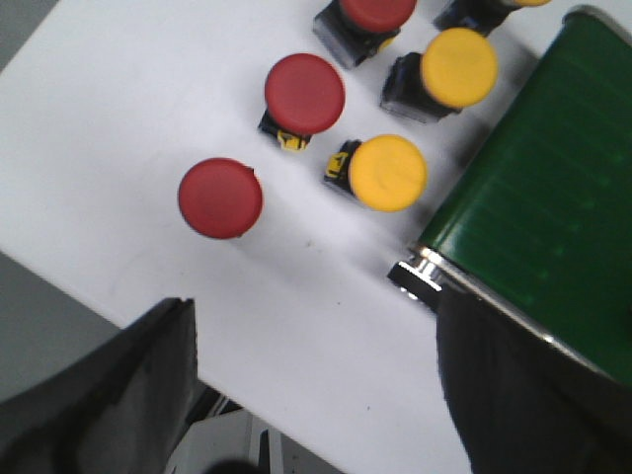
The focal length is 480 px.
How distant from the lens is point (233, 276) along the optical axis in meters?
0.299

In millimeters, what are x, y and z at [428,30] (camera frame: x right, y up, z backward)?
(70, 117, -308)

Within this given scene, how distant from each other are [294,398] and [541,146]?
20.8 centimetres

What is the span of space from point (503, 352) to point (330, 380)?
0.238m

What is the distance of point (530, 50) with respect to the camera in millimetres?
318

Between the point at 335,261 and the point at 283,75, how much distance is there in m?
0.129

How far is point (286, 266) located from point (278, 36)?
0.141m

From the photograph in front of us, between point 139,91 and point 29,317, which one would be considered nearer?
point 139,91

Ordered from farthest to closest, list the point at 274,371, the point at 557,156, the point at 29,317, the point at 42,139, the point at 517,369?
the point at 29,317 → the point at 274,371 → the point at 42,139 → the point at 557,156 → the point at 517,369

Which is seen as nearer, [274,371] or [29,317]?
[274,371]

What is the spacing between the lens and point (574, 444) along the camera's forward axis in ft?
0.220

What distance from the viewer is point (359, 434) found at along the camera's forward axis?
31.8 cm

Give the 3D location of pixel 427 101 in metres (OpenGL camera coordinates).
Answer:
(0.060, 0.062, -0.266)

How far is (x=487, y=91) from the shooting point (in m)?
0.239

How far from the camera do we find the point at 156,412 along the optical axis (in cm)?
9.0

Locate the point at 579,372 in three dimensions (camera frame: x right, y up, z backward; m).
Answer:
(0.043, -0.026, -0.081)

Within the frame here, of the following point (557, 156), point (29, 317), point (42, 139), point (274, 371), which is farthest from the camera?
point (29, 317)

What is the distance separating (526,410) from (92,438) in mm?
67

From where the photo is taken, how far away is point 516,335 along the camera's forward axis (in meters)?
0.094

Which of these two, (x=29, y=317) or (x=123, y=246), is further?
(x=29, y=317)

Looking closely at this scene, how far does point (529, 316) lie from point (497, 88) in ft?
0.490

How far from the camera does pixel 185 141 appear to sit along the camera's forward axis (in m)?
0.290

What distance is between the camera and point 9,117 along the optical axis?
10.81 inches
